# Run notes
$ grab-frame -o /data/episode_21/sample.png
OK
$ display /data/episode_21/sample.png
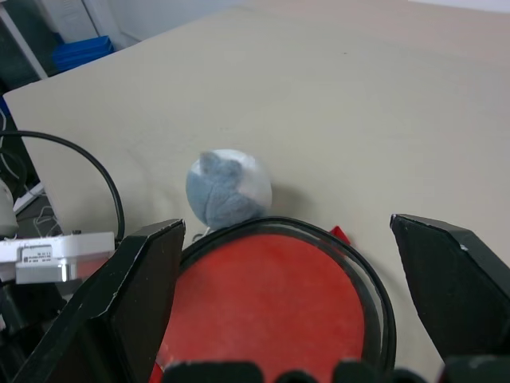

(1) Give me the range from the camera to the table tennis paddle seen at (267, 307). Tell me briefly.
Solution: Close to 9 inches.
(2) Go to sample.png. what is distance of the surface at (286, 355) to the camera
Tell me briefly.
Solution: Roughly 8 inches from the viewpoint.
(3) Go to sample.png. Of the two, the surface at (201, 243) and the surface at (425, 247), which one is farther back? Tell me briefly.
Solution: the surface at (201, 243)
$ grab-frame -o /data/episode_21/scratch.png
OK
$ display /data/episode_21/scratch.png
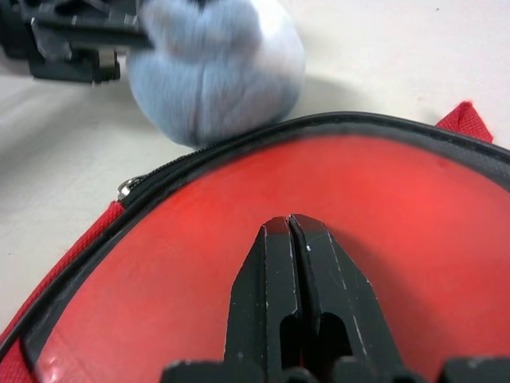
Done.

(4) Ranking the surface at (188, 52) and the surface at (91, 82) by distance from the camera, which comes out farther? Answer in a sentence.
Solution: The surface at (91, 82), it's more distant.
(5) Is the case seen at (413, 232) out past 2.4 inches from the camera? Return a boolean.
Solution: True
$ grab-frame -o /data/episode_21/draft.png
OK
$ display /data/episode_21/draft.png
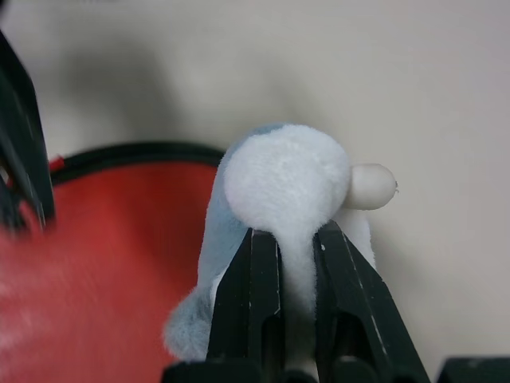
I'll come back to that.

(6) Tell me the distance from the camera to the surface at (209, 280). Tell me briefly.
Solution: Around 4 inches.
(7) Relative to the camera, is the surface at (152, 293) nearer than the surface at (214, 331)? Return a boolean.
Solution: False
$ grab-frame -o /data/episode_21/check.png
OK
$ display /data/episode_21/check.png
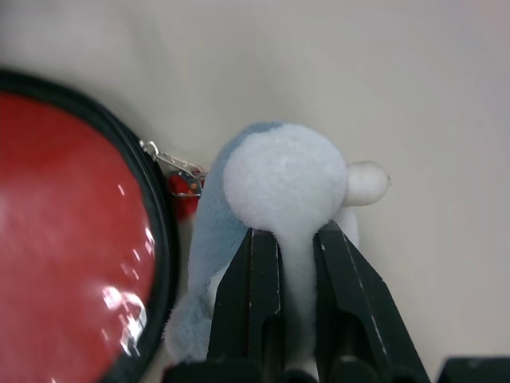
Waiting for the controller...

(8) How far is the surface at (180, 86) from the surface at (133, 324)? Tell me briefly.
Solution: About 5 inches.
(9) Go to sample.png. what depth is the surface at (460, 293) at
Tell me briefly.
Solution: Maybe 3 inches.
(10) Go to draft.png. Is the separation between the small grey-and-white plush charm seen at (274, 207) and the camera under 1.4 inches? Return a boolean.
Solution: False
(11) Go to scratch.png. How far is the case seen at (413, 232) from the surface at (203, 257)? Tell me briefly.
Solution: Around 3 inches, point to point.
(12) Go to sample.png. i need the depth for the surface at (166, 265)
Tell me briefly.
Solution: Estimated at 3 inches.
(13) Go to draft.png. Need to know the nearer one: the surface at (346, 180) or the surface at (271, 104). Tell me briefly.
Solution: Closer: the surface at (346, 180)
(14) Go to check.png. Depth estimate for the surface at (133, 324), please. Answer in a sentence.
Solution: It's 5 inches away.
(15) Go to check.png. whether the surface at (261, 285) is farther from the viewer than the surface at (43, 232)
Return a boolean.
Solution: False
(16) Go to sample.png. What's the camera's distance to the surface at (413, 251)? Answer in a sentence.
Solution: It's about 3 inches away.
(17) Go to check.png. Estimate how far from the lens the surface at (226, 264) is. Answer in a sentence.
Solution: Its depth is about 4 inches.
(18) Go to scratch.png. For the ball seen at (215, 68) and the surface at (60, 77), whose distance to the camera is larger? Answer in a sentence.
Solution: That would be the surface at (60, 77).
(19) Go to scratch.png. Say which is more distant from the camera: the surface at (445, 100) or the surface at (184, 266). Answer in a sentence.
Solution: The surface at (445, 100) is the farther one.
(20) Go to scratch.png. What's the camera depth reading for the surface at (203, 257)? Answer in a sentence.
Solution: It's 4 inches away.
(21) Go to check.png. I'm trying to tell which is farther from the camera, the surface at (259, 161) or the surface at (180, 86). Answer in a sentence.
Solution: The surface at (180, 86) lies farther out.
